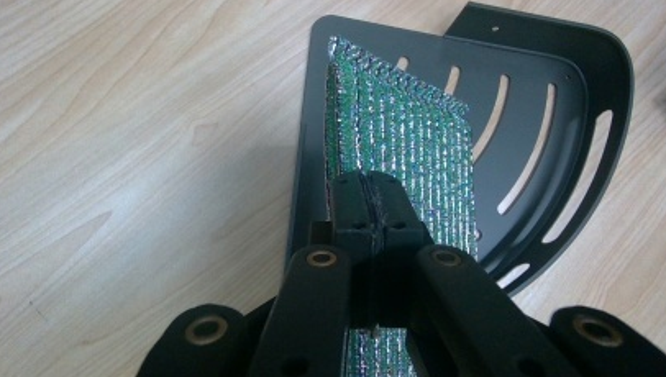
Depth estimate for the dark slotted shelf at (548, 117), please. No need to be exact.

28 cm.

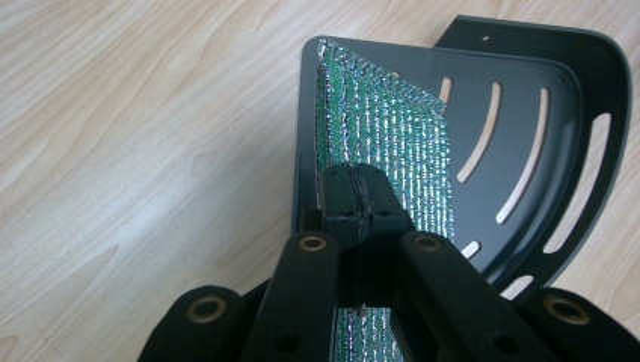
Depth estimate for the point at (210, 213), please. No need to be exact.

21 cm.

